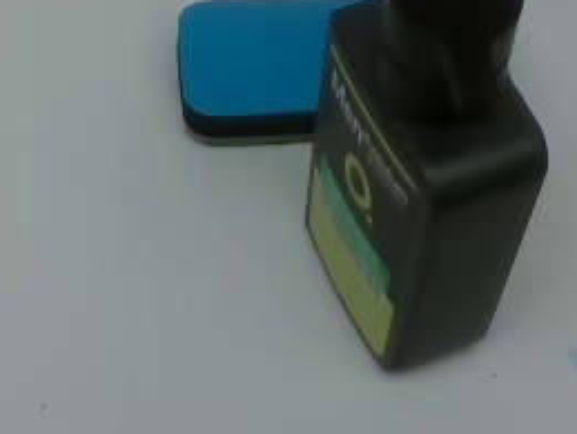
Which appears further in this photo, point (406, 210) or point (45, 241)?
point (45, 241)

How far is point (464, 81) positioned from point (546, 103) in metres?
0.163

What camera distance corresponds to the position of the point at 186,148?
44.4 centimetres

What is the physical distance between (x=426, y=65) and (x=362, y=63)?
0.032 m

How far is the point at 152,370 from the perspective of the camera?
401 mm

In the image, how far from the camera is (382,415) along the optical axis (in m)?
0.400

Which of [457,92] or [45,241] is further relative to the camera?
[45,241]

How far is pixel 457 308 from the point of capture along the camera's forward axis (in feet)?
1.240

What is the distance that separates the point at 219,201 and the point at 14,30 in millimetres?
99

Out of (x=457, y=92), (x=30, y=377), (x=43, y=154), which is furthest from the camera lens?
(x=43, y=154)

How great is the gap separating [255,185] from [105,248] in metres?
0.053

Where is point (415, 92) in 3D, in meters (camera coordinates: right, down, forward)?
(0.030, -0.030, 0.319)

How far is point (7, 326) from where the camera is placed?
405mm

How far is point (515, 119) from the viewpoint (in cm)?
32.9

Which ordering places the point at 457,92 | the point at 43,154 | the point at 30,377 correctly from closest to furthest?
the point at 457,92 < the point at 30,377 < the point at 43,154

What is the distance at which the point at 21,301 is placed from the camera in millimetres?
410

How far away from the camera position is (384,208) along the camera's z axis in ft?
1.150

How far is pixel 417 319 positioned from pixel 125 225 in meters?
0.104

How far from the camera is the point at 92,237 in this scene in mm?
423

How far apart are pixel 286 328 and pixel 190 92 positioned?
0.274 feet

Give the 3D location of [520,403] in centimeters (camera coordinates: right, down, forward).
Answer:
(6.8, 5.5, 40.5)

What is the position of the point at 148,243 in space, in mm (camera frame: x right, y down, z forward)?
(-44, 8, 423)

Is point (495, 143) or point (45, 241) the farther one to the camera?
point (45, 241)
